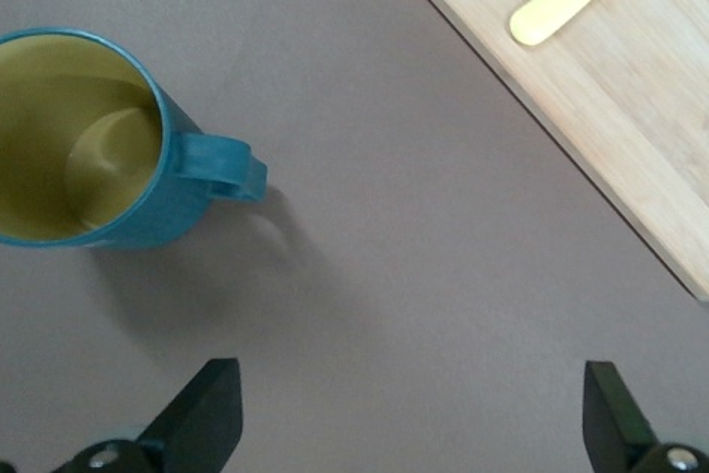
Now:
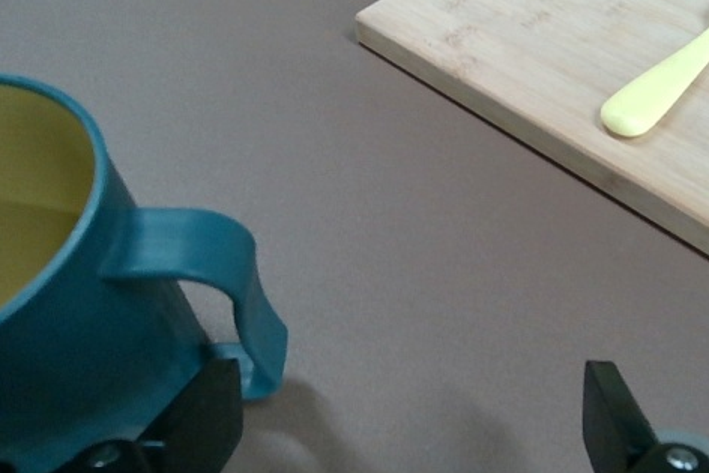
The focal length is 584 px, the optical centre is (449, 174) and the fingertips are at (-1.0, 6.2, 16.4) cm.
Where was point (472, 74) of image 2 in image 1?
out of view
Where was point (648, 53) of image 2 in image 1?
out of view
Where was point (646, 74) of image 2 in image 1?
out of view
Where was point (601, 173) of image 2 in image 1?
[499, 68]
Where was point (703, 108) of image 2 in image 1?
[593, 23]
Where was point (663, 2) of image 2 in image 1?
out of view
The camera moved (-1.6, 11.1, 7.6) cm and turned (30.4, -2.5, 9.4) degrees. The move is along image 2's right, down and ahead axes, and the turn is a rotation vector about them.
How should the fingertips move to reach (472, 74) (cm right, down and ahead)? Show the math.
Same point in image 1: out of view, so can't triangulate
Depth by eye ~ 27.0 cm
Right of the camera = (x - centre x) * depth / focal length = (472 - 449) * 27.0 / 584 = 1.1 cm
Down from the camera = (y - centre y) * depth / focal length = (74 - 174) * 27.0 / 584 = -4.6 cm
Offset = (right, down, depth) - fingertips = (1.1, -4.6, 27.0) - (-1.0, 6.2, 16.4) = (2.1, -10.8, 10.6) cm
Between the fingers? no
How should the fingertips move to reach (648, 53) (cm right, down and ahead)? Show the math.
Same point in image 1: out of view, so can't triangulate
Depth by eye ~ 28.7 cm
Right of the camera = (x - centre x) * depth / focal length = (648 - 449) * 28.7 / 584 = 9.8 cm
Down from the camera = (y - centre y) * depth / focal length = (53 - 174) * 28.7 / 584 = -5.9 cm
Offset = (right, down, depth) - fingertips = (9.8, -5.9, 28.7) - (-1.0, 6.2, 16.4) = (10.8, -12.1, 12.3) cm
Between the fingers? no
